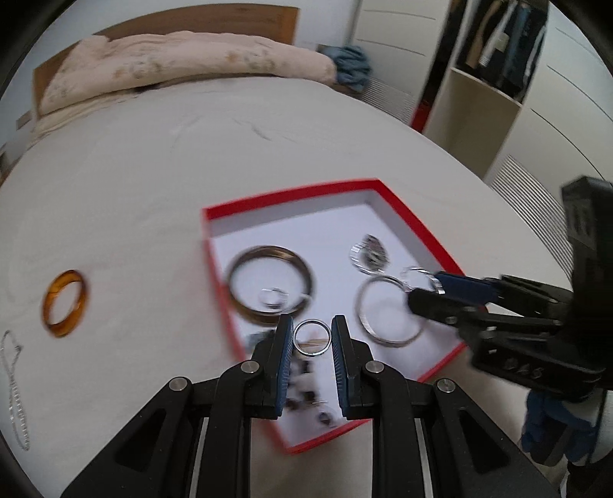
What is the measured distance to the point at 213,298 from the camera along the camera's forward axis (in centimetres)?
18.5

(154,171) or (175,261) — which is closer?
(175,261)

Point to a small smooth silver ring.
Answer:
(312,337)

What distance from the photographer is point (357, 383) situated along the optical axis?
71 mm

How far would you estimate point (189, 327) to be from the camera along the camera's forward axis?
165 millimetres

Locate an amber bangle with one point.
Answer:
(64,303)

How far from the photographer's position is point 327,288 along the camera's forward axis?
0.680ft

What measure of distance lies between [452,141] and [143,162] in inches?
73.49

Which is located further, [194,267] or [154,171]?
[154,171]

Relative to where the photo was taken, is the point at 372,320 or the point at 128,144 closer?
the point at 372,320

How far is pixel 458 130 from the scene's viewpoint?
128.8cm

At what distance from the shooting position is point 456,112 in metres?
1.137

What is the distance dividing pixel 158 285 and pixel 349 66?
1.688 metres

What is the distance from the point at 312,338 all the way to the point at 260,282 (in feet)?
0.215

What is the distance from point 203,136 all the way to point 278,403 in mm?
459

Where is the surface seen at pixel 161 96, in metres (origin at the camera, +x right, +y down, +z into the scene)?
(-0.576, -0.634, 0.604)

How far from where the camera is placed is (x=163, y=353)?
146 mm

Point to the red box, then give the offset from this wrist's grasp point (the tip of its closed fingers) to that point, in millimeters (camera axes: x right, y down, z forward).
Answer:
(290,199), offset (-20, -97, 104)

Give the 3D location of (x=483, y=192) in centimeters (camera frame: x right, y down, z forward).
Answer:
(43.1, -17.0, 45.8)

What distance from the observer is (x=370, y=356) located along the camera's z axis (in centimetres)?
8.5

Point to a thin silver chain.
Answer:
[15,390]
